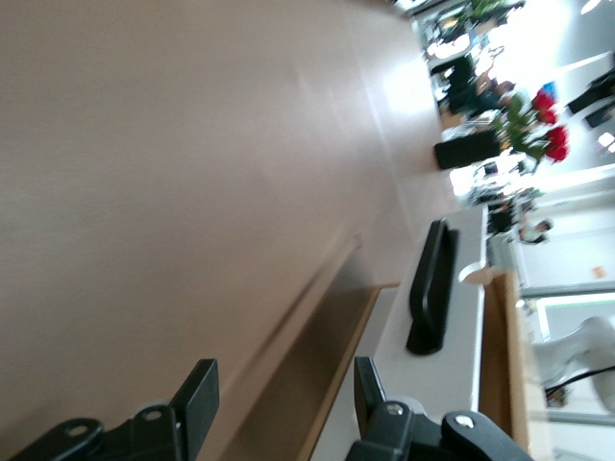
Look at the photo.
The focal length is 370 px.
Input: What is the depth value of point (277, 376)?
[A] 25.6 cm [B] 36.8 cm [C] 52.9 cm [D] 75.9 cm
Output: B
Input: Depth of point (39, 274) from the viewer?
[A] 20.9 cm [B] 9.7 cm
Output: A
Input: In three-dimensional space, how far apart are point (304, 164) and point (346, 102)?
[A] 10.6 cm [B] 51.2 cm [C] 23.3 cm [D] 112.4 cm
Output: C
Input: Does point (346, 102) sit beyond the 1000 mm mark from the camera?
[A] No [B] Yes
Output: A
